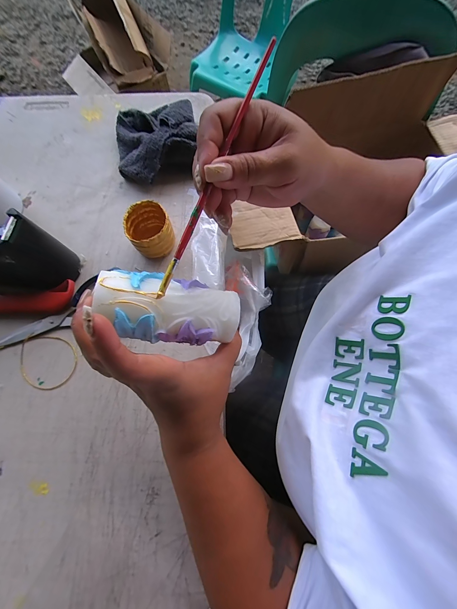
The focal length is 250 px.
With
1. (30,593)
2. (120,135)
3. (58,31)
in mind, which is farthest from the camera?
(58,31)

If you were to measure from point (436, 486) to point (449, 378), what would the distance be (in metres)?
0.060

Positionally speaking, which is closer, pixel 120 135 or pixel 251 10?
pixel 120 135

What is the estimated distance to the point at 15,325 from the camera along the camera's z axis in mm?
329

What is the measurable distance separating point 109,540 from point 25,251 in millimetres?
308

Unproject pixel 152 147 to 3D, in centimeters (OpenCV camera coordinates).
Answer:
(-10.7, -22.1, 36.0)

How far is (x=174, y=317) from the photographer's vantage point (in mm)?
195

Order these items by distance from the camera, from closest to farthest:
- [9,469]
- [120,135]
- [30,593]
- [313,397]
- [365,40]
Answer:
[313,397]
[30,593]
[9,469]
[120,135]
[365,40]

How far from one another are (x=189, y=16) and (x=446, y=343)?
2.674 meters

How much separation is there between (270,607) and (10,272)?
42.1cm

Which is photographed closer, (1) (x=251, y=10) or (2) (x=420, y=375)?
(2) (x=420, y=375)

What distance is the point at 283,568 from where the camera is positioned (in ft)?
0.702

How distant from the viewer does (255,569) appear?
0.670ft

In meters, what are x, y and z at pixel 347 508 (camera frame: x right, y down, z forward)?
(0.078, 0.133, 0.166)

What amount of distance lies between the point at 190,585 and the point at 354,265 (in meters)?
0.352

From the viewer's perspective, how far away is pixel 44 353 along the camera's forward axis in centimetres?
31.8

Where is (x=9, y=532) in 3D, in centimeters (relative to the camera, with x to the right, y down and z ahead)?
(-22.3, 23.2, 25.9)

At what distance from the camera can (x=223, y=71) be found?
1038 mm

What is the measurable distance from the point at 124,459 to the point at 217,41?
146.8 centimetres

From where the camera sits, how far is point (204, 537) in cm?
20.9

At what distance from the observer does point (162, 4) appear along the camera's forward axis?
1883mm

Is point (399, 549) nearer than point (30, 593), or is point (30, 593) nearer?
point (399, 549)

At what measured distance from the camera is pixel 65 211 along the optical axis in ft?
1.264
